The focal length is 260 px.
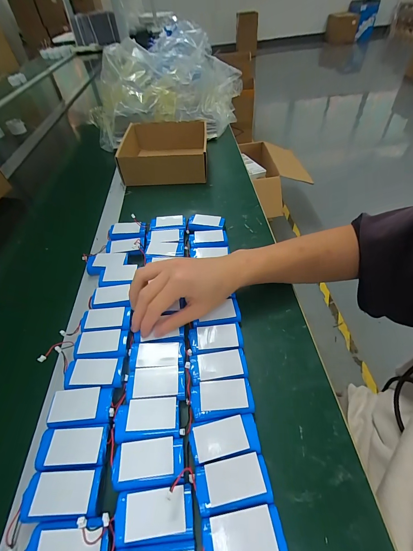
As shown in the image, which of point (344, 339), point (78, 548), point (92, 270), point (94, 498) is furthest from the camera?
point (344, 339)

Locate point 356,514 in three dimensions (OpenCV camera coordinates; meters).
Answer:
(0.133, 0.212, 0.231)

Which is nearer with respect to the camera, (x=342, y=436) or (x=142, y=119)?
(x=342, y=436)

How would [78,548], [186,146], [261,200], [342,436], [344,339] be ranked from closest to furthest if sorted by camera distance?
[78,548] < [342,436] < [186,146] < [344,339] < [261,200]

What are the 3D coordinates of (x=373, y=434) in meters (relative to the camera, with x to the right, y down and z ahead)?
(0.234, 0.223, 0.365)

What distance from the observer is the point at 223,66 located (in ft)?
2.215

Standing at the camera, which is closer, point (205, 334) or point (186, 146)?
point (205, 334)

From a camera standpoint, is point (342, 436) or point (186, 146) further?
point (186, 146)

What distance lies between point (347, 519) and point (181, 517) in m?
0.147

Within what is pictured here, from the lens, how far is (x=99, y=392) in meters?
0.291

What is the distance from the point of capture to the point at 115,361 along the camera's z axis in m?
0.314

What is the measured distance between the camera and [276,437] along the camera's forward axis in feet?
0.888

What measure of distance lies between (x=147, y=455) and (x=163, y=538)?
0.061 metres

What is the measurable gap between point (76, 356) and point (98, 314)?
2.42 inches

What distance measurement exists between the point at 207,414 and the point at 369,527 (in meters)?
0.165

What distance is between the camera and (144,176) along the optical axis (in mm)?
591

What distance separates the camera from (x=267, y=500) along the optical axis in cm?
22.6

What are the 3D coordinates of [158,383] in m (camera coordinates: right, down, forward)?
(-0.054, 0.122, 0.294)

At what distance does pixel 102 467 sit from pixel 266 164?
152.6 centimetres

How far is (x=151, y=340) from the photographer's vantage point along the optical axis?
330 millimetres

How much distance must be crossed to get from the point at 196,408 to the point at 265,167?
4.652 ft

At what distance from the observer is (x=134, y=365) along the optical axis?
0.313 meters

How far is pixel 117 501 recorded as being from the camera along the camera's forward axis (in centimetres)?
23.2
